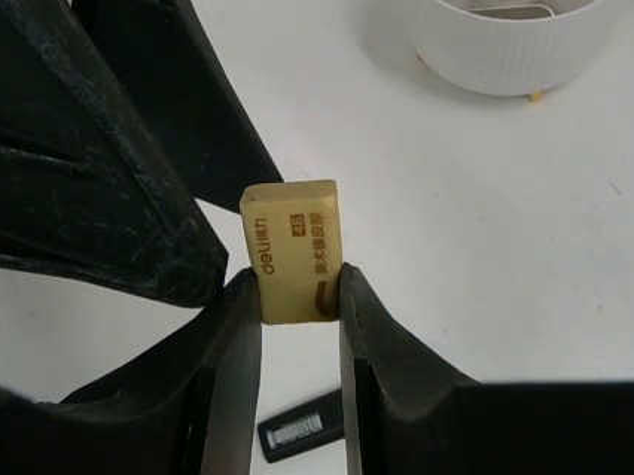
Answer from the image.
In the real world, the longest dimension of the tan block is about 3 centimetres.
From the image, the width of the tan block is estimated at 2 centimetres.
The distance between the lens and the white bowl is 36 centimetres.
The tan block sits 13 centimetres from the camera.
